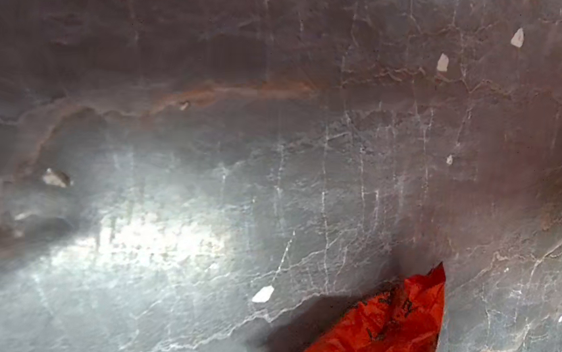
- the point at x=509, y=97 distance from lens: 8.0 in.
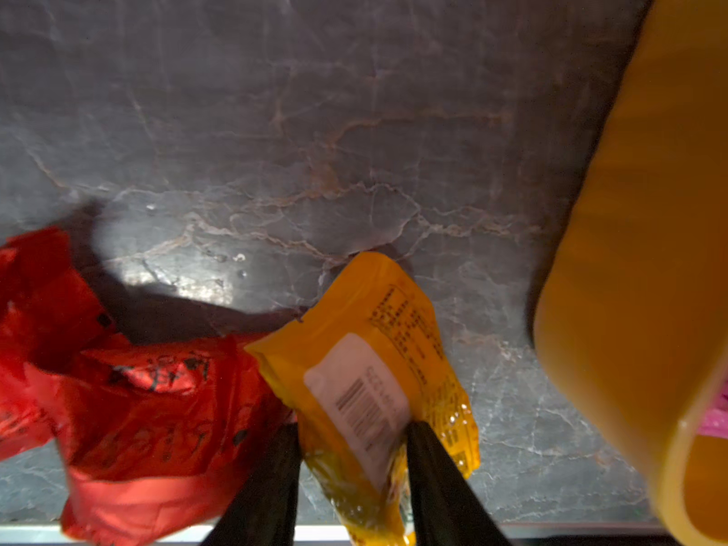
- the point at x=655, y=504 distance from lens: 3.4 in.
